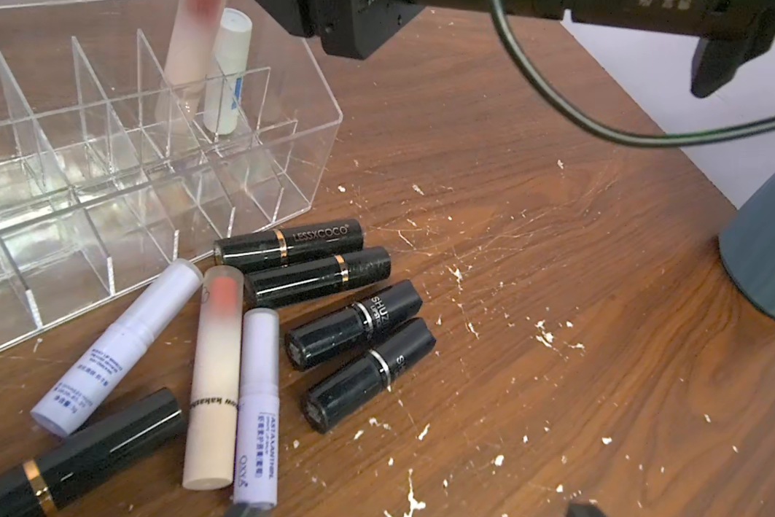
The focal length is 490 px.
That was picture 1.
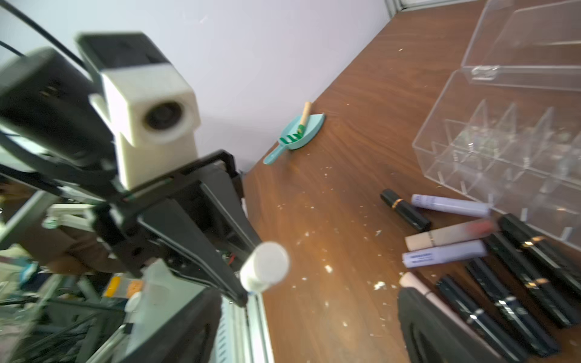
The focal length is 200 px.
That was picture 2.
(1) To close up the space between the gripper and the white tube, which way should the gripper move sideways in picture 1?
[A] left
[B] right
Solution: A
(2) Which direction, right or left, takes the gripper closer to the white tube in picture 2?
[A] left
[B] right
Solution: B
